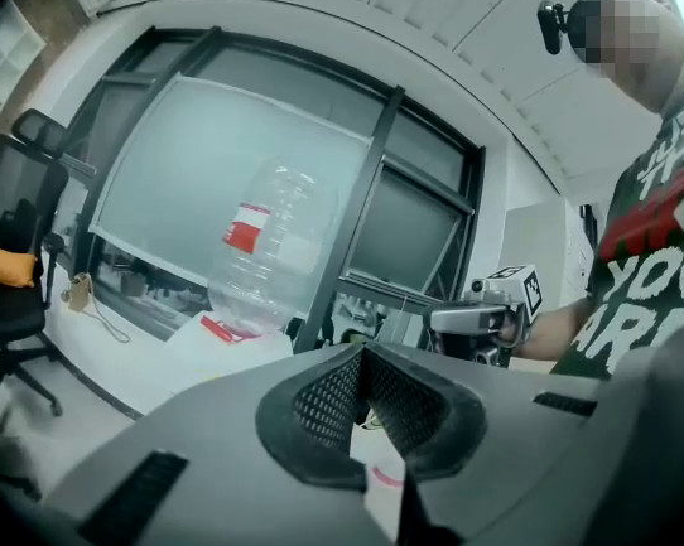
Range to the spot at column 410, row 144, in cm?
122.6 centimeters from the camera.
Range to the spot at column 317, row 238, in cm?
47.9 centimeters from the camera.
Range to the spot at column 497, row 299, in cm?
20.8 centimeters from the camera.
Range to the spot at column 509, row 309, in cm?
19.2 centimeters from the camera.
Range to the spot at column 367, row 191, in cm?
101.7 centimeters from the camera.
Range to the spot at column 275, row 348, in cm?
49.5 centimeters from the camera.
